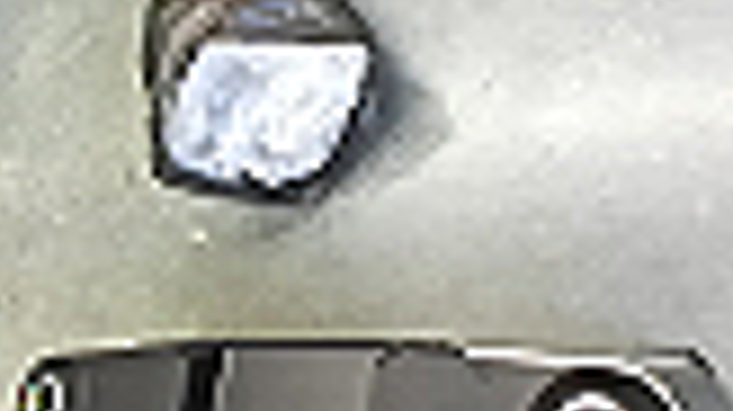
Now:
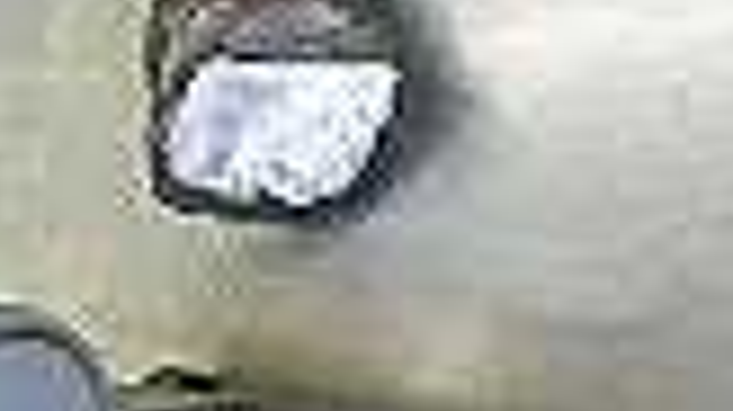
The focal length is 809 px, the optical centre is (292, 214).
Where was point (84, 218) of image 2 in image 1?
[58, 227]
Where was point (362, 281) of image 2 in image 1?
[333, 252]
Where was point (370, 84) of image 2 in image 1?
[345, 67]
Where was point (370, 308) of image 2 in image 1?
[342, 272]
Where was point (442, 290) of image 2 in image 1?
[405, 249]
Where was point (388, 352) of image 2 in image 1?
[360, 310]
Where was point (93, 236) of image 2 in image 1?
[67, 243]
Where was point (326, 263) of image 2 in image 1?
[298, 241]
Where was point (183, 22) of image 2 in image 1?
[183, 14]
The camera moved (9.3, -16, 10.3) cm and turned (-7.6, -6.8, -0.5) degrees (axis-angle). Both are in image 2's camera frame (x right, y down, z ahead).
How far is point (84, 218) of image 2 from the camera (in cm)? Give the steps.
In image 1: (58, 227)
Lens distortion: small
With the camera's turn undone = (58, 227) rotated by (7.6, 6.8, 0.5) degrees = (158, 119)
Parallax in y = 119 − 218 = -99 px
Pixels from centre = 119 − 214 = -95 px
Depth = (focal length × move down − pixels from centre × move ahead) ÷ parallax = (809 × (-16) − (-95) × 10.3) ÷ (-99) = (-12944 − (-978.5)) ÷ (-99) = -11965.5 ÷ (-99) = 120.9 cm
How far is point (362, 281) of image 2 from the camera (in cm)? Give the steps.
In image 1: (333, 252)
Lens distortion: small
With the camera's turn undone = (333, 252) rotated by (7.6, 6.8, 0.5) degrees = (431, 145)
Parallax in y = 145 − 281 = -136 px
Pixels from centre = 145 − 214 = -69 px
Depth = (focal length × move down − pixels from centre × move ahead) ÷ parallax = (809 × (-16) − (-69) × 10.3) ÷ (-136) = (-12944 − (-710.7)) ÷ (-136) = -12233.3 ÷ (-136) = 90.0 cm
